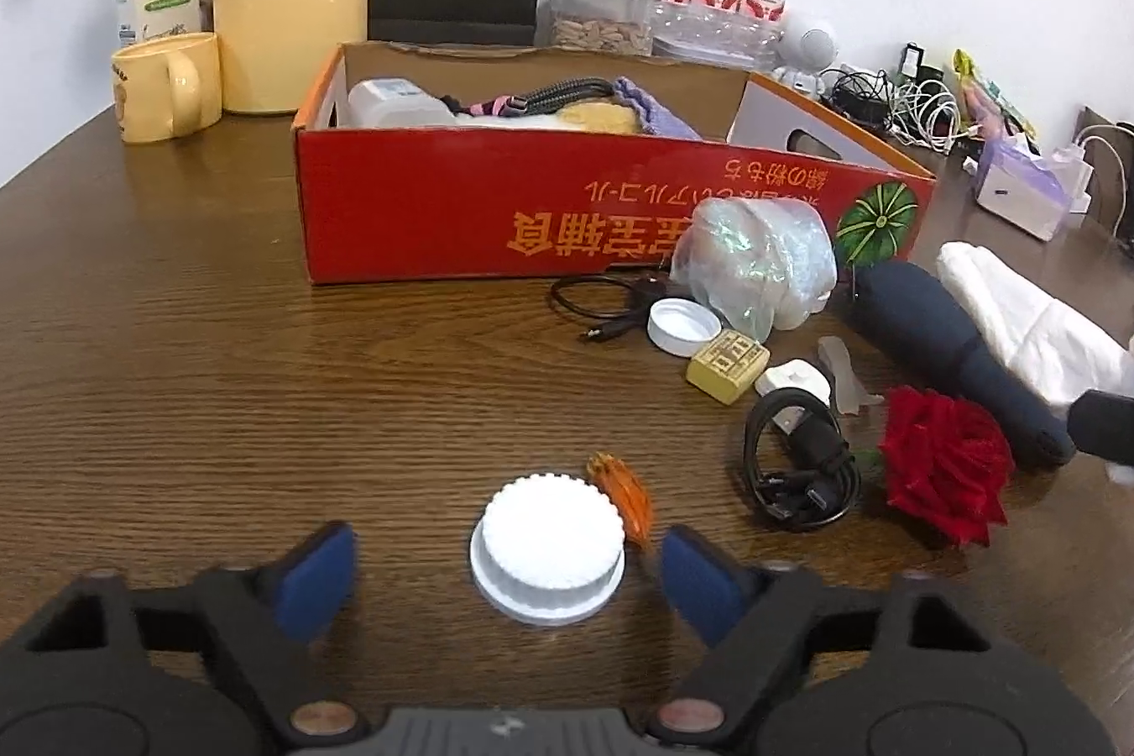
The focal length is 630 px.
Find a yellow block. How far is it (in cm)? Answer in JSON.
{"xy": [729, 366], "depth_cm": 22.2}
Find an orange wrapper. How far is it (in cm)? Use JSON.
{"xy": [624, 492], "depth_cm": 17.5}
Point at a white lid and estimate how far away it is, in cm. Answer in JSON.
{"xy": [682, 324], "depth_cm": 24.5}
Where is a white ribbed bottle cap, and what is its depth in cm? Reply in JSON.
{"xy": [548, 559], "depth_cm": 15.0}
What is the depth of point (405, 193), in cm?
23.9
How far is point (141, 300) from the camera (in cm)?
24.9
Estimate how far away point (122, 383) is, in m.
0.206
